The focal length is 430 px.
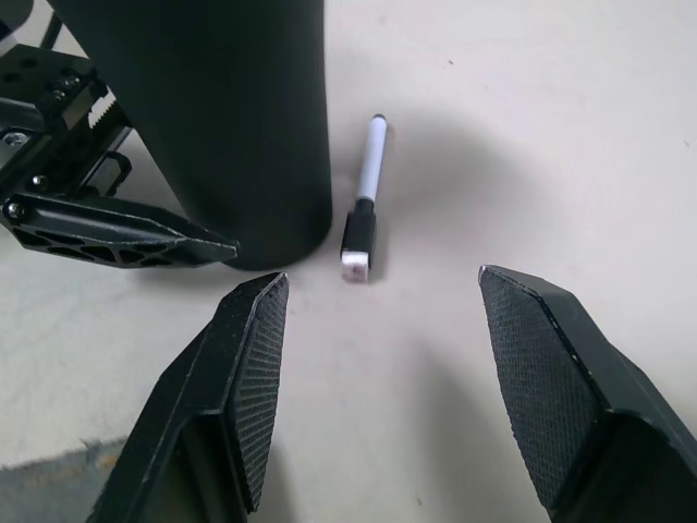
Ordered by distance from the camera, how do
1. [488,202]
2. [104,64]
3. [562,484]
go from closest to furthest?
[562,484], [104,64], [488,202]

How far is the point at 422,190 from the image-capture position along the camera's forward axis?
19.5 centimetres

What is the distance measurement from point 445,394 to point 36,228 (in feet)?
0.463

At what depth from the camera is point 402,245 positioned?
178mm

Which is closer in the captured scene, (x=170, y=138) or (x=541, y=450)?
(x=541, y=450)

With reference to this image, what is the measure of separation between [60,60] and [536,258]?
194mm

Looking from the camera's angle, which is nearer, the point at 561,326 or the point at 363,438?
the point at 561,326

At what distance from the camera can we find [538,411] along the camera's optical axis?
7.4 cm

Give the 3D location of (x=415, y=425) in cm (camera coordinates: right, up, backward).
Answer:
(2.2, -5.0, -13.2)

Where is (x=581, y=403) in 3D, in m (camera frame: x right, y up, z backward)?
(0.034, -0.021, -0.062)

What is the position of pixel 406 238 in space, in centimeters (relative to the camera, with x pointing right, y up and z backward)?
(2.6, 1.0, -18.0)

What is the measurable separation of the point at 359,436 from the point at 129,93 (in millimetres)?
118

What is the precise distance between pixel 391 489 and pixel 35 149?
15.2 centimetres

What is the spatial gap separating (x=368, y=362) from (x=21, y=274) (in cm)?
15.6

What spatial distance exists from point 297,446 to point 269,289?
0.067 metres

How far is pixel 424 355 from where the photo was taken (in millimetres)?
146

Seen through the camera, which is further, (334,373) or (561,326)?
(334,373)

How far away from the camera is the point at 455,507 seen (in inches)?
4.57

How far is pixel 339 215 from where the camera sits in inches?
7.54

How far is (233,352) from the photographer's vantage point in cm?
6.8

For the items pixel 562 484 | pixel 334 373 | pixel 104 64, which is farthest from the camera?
pixel 334 373

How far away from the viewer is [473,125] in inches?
8.66

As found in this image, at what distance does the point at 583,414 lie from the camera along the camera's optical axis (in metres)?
0.061
